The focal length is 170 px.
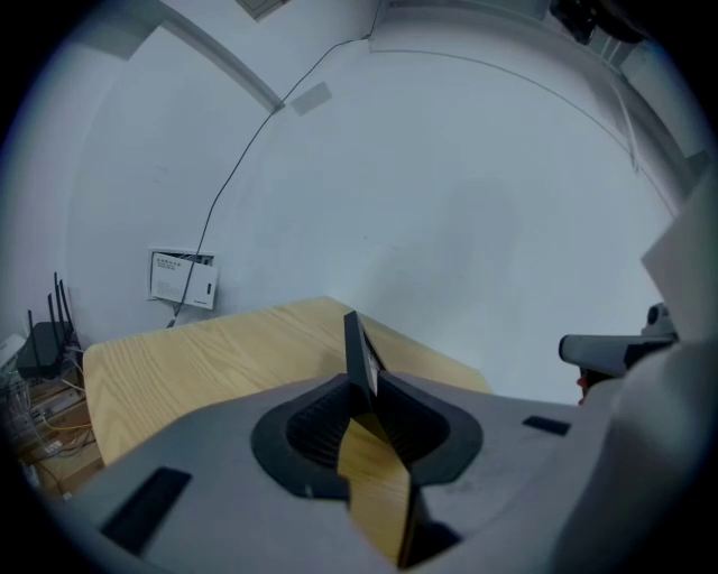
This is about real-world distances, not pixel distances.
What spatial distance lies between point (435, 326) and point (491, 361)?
0.24 metres

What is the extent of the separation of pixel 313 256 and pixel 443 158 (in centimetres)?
56.9

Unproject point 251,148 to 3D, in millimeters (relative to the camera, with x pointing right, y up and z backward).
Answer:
(-479, 610, -544)

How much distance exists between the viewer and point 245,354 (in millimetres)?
200

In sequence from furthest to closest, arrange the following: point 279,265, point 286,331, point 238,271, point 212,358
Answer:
1. point 238,271
2. point 279,265
3. point 286,331
4. point 212,358

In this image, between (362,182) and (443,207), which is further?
(362,182)

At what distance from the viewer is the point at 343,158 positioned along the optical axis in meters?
0.55

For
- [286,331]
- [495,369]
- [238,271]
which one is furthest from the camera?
[238,271]

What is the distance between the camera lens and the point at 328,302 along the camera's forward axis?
1.767 feet

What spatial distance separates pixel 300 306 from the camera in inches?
16.58

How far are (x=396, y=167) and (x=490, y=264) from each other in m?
0.43

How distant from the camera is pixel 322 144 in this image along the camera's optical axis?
565mm

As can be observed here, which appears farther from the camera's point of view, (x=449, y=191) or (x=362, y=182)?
(x=362, y=182)

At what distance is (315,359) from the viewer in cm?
26.1

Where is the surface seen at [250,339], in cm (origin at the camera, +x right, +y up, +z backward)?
(-17.4, -8.4, -23.5)

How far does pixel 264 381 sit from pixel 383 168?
649 millimetres

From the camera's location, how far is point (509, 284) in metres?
0.42

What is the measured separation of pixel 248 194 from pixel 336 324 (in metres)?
0.74

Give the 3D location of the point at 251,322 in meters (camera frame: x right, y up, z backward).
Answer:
(-0.198, -0.065, -0.274)

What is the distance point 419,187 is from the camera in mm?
482

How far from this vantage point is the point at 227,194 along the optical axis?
56.5 centimetres

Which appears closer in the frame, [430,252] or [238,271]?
[430,252]

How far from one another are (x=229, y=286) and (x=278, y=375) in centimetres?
76.5
